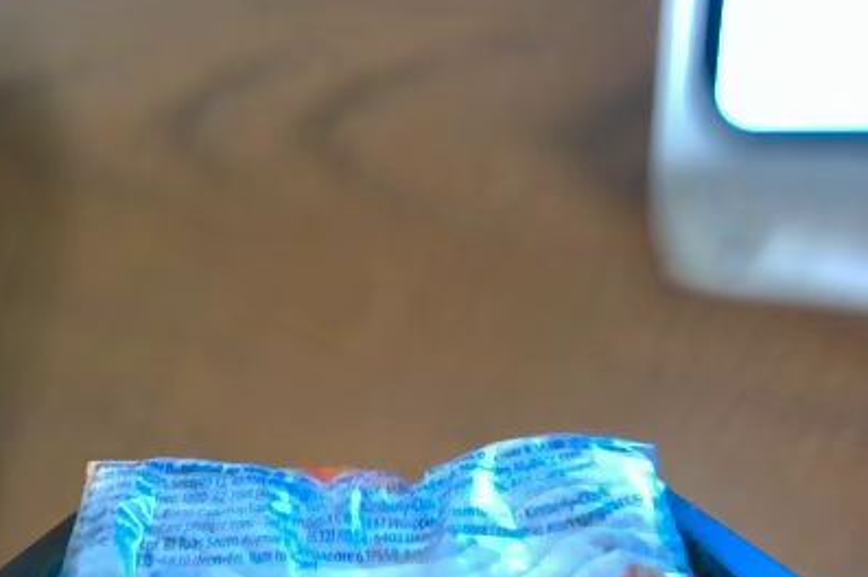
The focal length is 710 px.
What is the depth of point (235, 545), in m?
0.071
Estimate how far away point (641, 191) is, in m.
0.215
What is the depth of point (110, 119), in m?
0.364
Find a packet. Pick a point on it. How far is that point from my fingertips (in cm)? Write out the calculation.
Where the fingertips would meet: pixel (352, 550), depth ≈ 9.5 cm
Packet: pixel (495, 575), depth ≈ 6.7 cm
Ahead = object depth - fingertip depth = 6.7 - 9.5 = -2.8 cm
Right of the fingertips ≈ 1.3 cm
Down from the fingertips ≈ -0.8 cm
Distance = √(ahead² + right² + down²) = √((-2.8)² + 1.3² + (-0.8)²) = 3.2 cm
